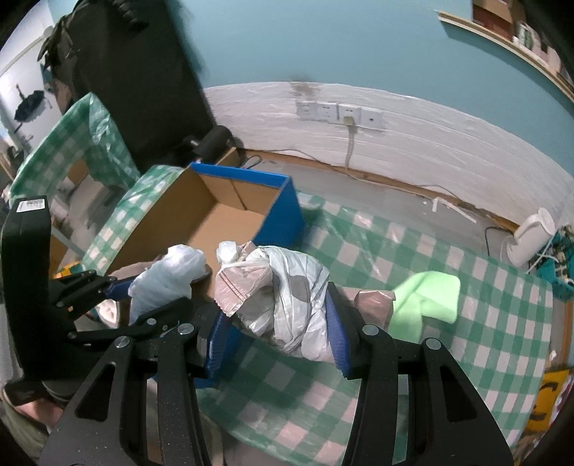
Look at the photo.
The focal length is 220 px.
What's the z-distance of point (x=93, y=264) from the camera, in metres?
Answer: 0.452
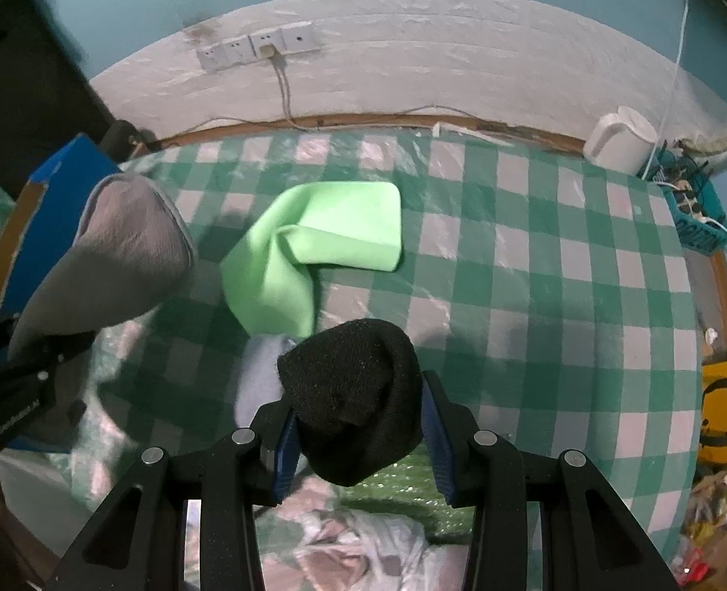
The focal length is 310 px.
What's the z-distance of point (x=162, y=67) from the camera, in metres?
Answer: 0.584
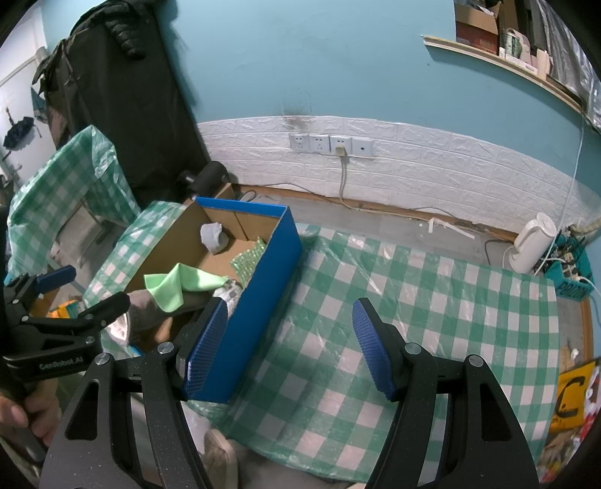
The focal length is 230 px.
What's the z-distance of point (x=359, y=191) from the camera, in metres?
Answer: 0.970
